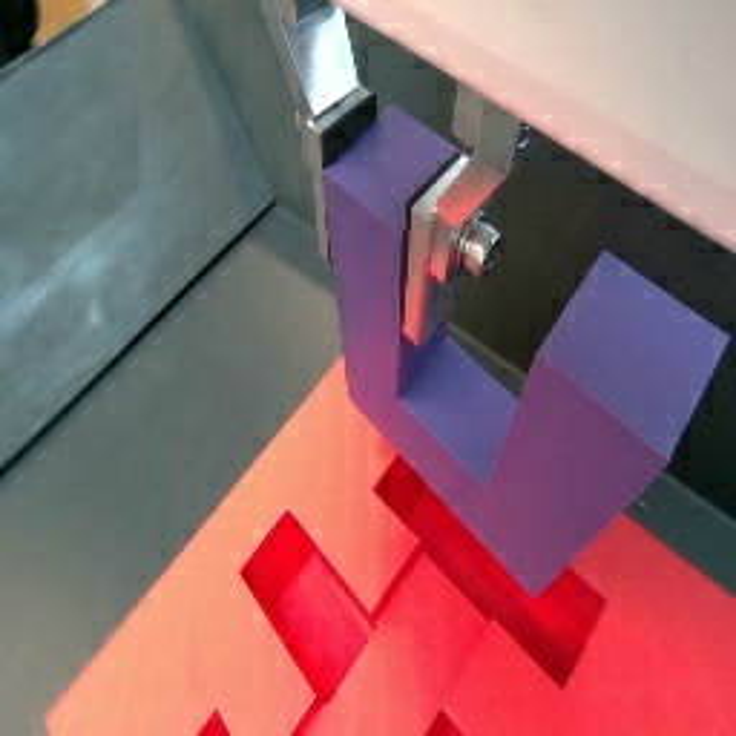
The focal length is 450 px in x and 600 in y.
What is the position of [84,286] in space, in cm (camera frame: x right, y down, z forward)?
(-24.6, -5.5, 39.7)

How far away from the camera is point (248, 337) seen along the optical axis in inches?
14.92

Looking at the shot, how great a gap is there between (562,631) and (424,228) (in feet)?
0.554

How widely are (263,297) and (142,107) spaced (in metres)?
0.190

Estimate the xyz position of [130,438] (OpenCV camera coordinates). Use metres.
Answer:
(-0.183, 0.042, 0.356)

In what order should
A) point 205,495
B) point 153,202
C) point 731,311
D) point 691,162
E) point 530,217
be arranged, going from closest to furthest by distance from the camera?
1. point 691,162
2. point 731,311
3. point 530,217
4. point 205,495
5. point 153,202

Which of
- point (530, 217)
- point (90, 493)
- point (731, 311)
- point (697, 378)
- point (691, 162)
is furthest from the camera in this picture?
point (90, 493)

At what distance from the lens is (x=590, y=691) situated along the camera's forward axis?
16.7 cm

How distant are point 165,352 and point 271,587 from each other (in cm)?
21.7

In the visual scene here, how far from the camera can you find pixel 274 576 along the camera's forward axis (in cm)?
24.6

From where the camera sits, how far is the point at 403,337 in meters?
0.150

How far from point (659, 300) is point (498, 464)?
0.186 feet

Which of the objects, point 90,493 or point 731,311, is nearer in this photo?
point 731,311

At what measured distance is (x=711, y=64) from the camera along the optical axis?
5.3 cm

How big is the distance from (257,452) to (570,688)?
0.221 metres

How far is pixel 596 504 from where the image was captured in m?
0.115

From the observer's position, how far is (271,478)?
0.246m

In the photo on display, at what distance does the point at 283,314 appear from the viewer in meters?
0.383

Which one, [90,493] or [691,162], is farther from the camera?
[90,493]

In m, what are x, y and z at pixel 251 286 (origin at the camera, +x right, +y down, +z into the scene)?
(-0.099, -0.056, 0.410)

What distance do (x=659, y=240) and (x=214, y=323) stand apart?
12.98 inches

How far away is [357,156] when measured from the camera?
5.10 inches
